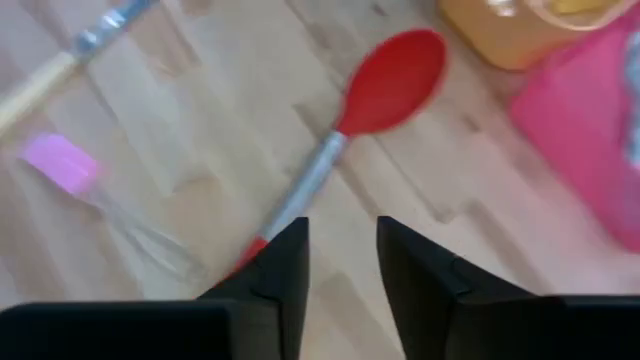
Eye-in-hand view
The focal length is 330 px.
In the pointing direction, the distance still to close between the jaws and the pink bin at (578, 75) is 0.23 metres.
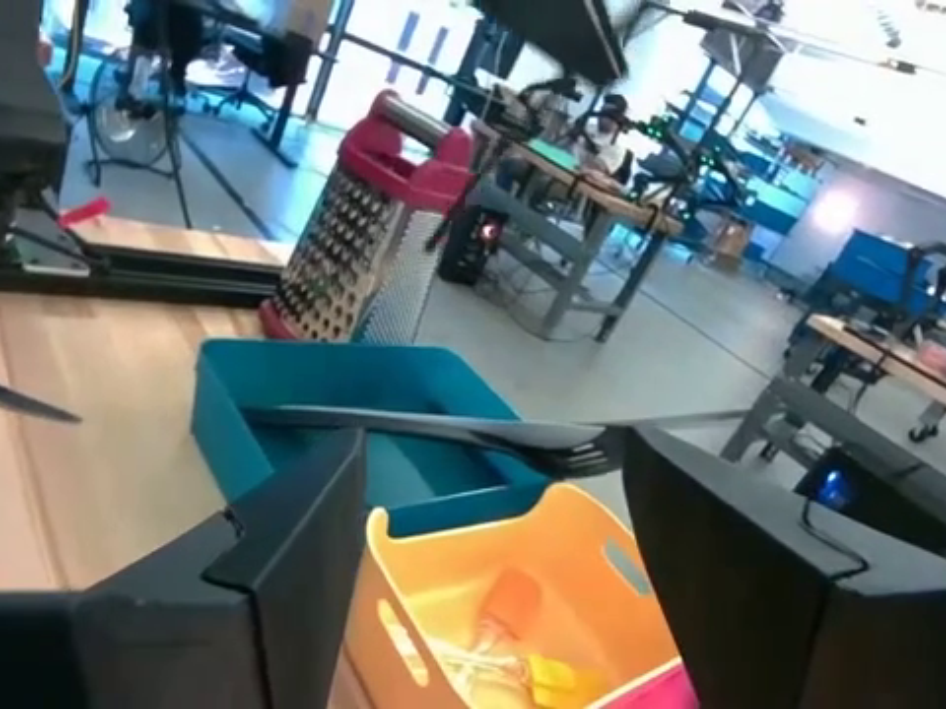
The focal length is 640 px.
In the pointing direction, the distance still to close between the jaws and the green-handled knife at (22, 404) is 0.29 metres.
